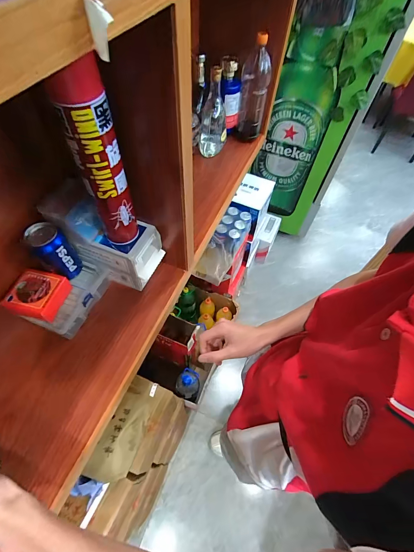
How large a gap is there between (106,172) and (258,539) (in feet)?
5.128

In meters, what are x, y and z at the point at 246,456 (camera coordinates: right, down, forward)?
(0.082, 0.378, 0.544)

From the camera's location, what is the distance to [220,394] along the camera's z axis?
4.725 feet

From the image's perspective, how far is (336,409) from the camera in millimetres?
294

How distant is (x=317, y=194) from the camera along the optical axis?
174.2 cm

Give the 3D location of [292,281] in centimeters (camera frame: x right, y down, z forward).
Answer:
(59.8, 4.3, 186.4)

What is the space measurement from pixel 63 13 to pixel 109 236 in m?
0.381

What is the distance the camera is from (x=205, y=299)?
1494 mm

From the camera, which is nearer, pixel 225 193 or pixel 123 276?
pixel 123 276

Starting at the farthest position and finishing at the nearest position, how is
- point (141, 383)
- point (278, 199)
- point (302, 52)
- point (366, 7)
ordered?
1. point (278, 199)
2. point (302, 52)
3. point (366, 7)
4. point (141, 383)

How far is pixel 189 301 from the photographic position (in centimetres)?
148.5

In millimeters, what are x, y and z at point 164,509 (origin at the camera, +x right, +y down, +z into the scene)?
(-184, 1019, 1126)

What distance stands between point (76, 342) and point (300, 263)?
171.5 cm

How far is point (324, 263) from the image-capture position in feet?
6.512

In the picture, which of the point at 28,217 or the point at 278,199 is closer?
the point at 28,217

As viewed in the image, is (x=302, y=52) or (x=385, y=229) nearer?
(x=302, y=52)

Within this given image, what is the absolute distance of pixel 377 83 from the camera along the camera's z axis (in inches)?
47.52

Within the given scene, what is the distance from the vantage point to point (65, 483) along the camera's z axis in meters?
0.407

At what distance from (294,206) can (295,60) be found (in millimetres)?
785

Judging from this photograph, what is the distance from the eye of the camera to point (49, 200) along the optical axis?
1.597ft

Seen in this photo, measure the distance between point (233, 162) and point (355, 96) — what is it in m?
0.798

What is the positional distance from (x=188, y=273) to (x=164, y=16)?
0.445 metres

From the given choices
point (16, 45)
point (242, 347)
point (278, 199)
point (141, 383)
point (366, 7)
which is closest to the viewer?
point (16, 45)
